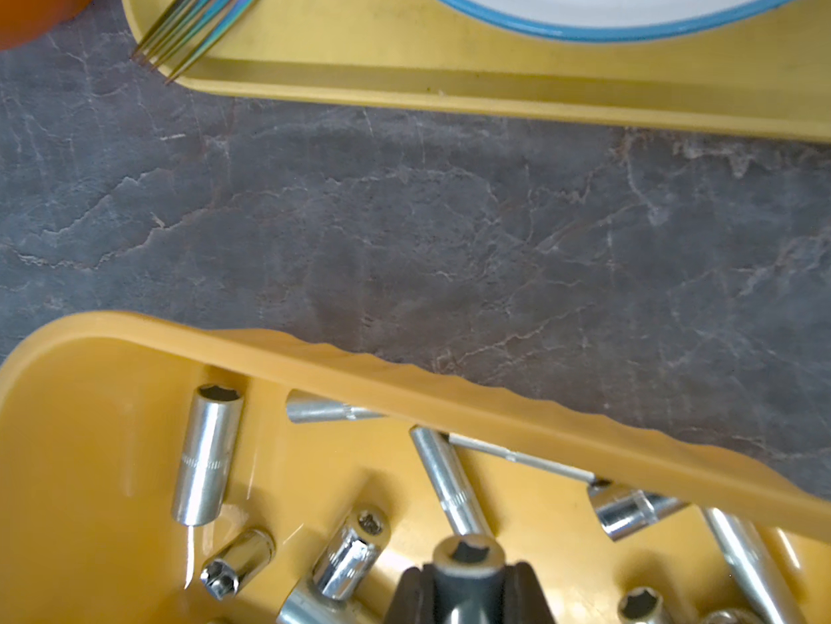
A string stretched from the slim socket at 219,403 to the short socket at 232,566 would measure 54 mm.
